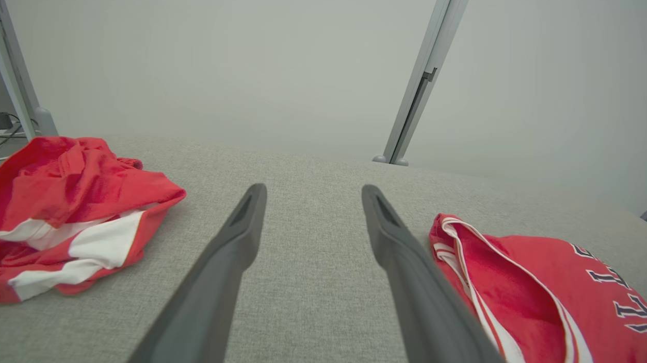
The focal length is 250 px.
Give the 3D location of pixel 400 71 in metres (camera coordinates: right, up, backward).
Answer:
(0.193, 0.275, -0.622)

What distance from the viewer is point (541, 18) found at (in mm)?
553

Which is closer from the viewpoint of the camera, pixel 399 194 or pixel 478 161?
pixel 399 194

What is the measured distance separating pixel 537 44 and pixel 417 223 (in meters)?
0.630

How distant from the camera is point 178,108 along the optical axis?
2.183 feet

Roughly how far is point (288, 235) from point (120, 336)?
0.144 m

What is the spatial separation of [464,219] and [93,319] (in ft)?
1.243

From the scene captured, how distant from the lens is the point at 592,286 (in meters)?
0.220

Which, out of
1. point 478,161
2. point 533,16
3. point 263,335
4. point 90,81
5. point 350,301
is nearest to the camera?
point 263,335

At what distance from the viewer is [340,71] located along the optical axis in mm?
620

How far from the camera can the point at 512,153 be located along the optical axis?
752mm

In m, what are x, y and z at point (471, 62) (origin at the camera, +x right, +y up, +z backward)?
(0.366, 0.295, -0.610)

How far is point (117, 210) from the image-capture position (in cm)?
20.2

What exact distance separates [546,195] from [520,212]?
14.2cm

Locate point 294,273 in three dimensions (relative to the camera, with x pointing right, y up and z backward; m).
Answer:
(-0.024, -0.080, -0.222)

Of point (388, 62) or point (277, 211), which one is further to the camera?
point (388, 62)

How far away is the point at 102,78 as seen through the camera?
2.031 feet

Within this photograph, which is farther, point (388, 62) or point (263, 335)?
point (388, 62)

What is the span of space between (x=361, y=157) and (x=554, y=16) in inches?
22.29

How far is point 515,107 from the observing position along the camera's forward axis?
67.3 cm

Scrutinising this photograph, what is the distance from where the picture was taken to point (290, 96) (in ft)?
2.136

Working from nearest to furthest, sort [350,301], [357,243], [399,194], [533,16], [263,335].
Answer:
1. [263,335]
2. [350,301]
3. [357,243]
4. [399,194]
5. [533,16]

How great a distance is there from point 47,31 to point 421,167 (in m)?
1.043
